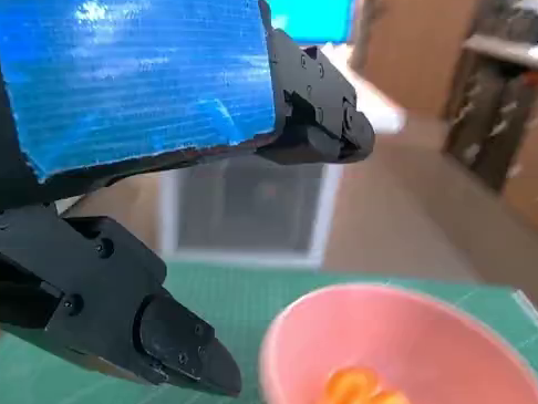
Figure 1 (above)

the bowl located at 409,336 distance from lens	38 centimeters
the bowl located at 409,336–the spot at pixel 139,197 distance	181 centimeters
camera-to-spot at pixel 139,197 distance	202 centimeters
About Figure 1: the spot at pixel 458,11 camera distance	319 centimeters
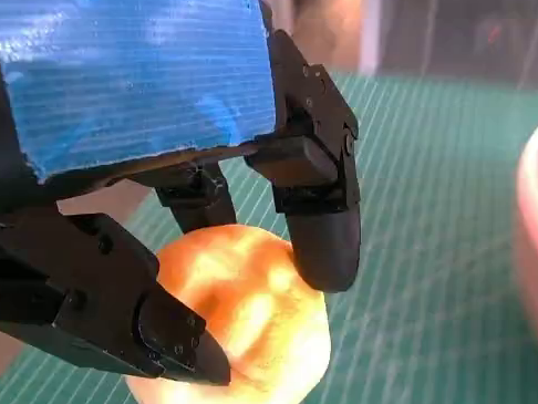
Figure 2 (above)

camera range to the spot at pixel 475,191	30 centimeters
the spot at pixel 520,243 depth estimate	17 centimeters
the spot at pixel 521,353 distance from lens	22 centimeters
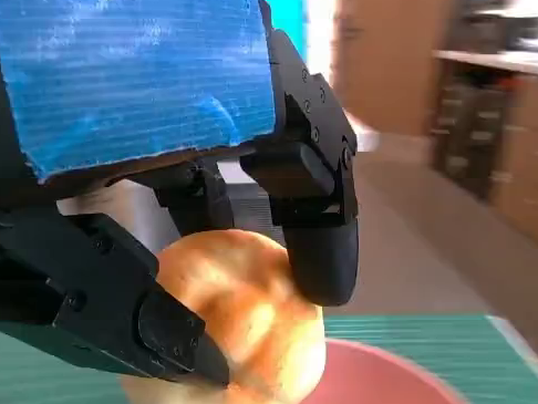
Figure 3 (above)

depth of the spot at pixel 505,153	241 centimeters
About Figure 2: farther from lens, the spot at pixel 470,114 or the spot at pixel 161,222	the spot at pixel 470,114
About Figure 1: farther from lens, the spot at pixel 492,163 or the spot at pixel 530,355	the spot at pixel 492,163
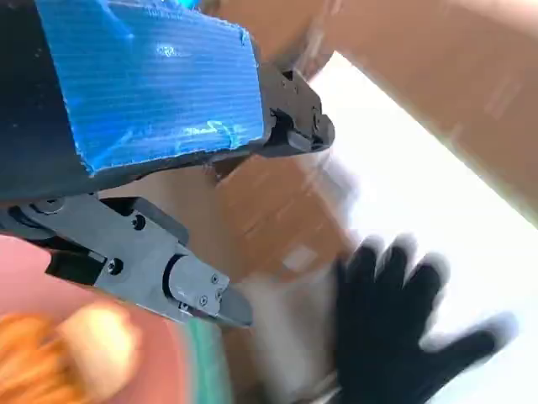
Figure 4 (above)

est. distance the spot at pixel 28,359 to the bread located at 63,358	3 centimeters
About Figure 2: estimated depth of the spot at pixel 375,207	30 centimeters
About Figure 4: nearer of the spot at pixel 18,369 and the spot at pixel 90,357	the spot at pixel 18,369
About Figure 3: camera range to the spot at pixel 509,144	238 centimeters
